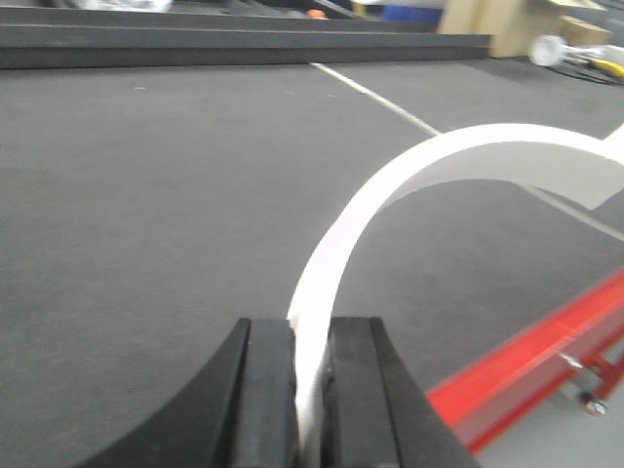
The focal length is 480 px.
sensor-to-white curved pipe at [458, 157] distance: 0.157 metres.
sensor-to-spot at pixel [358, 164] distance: 0.687 metres.
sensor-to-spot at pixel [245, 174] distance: 0.675 metres.
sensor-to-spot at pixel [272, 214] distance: 0.608 metres.
